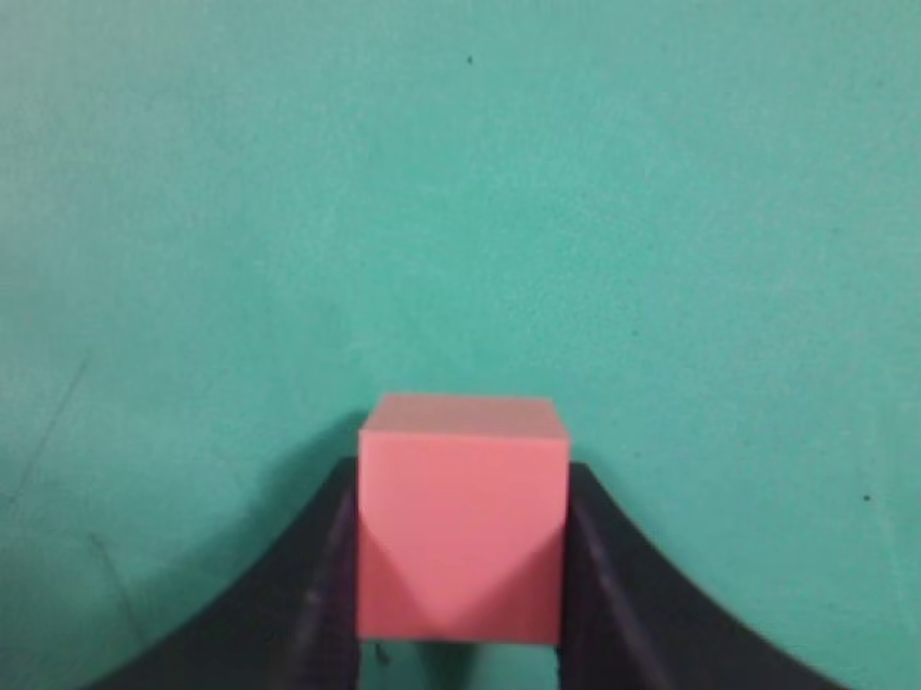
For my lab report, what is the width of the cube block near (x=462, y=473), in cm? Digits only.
2.9
